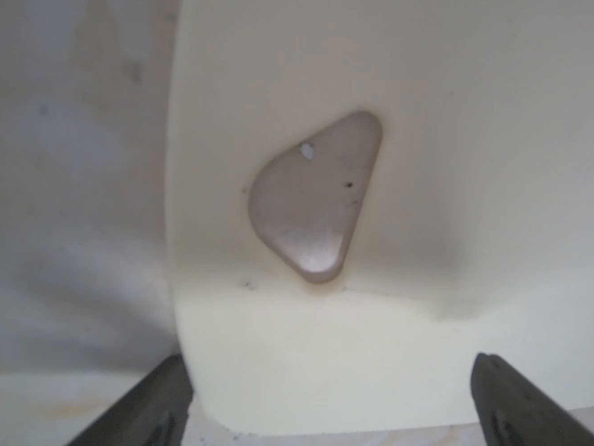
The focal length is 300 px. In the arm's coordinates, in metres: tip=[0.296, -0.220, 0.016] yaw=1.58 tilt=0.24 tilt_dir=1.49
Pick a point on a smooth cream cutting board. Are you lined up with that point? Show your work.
Smooth cream cutting board: at (569, 144)
Spot straight below the gripper: (319, 355)
Gap right in the image ≈ 0.066 m
Gap up in the image ≈ 0.060 m
Image right, in the arm's axes = (cos(yaw), sin(yaw)) = (cos(1.58), sin(1.58)) = (-0.009, 1.000)
Image up, in the arm's axes = (-sin(yaw), cos(yaw)) = (-1.000, -0.009)
Move = gap right × image right + gap up × image up = 0.066 × (-0.009, 1.000) + 0.060 × (-1.000, -0.009) = (-0.061, 0.065) m
Target = tip + move = (0.296, -0.220) + (-0.061, 0.065) = (0.235, -0.155) m
Length of the move = √((-0.061)² + 0.065²) = 0.089 m
Lined up (within 0.02 m)? 0.089 ≥ 0.02, so no
